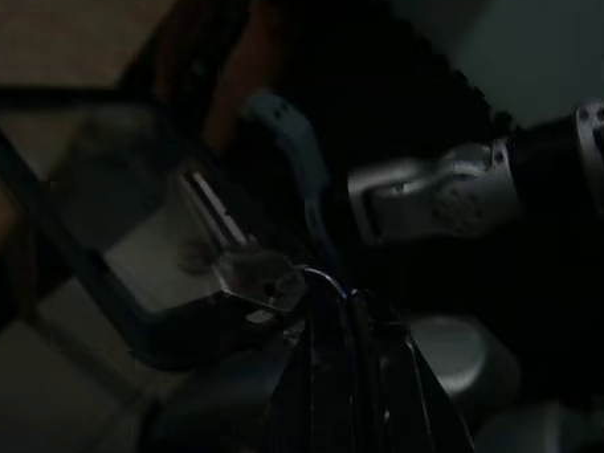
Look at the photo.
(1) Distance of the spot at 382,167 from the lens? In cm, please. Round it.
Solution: 35 cm
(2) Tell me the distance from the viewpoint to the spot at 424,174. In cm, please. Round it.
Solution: 33 cm
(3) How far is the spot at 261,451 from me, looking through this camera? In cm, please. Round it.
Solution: 7 cm
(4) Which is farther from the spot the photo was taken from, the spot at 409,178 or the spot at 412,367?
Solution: The spot at 409,178
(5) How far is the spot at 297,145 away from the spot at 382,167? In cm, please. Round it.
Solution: 6 cm
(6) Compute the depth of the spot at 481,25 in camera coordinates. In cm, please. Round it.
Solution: 85 cm
